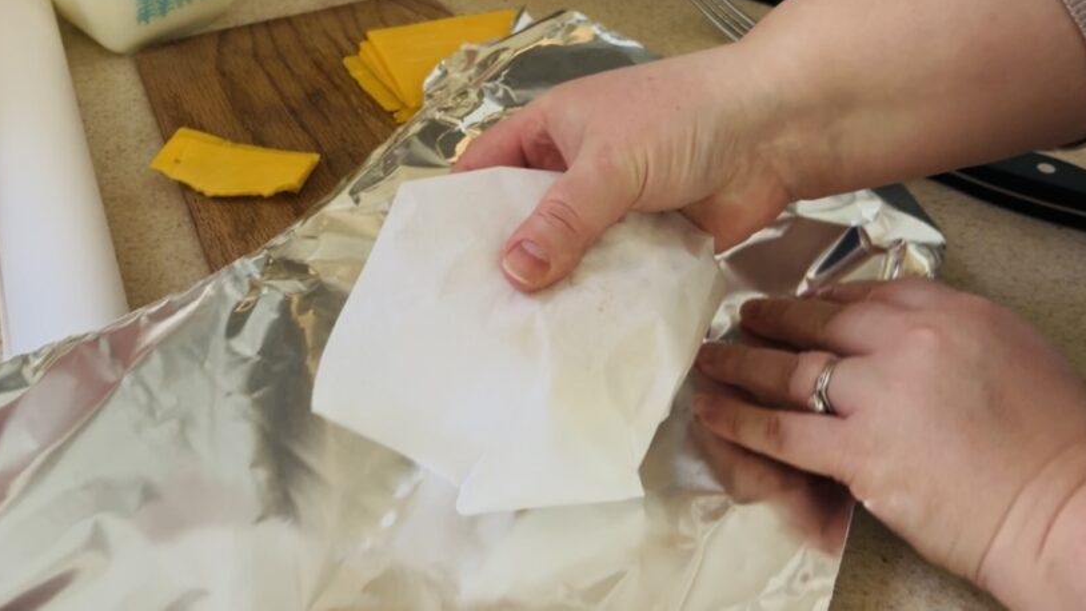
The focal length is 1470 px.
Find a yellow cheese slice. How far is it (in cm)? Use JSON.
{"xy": [232, 164], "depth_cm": 64.1}
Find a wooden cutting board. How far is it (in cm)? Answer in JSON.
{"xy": [275, 104], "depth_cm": 68.9}
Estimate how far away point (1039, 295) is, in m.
0.618
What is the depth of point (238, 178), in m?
0.633
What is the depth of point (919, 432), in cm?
49.1
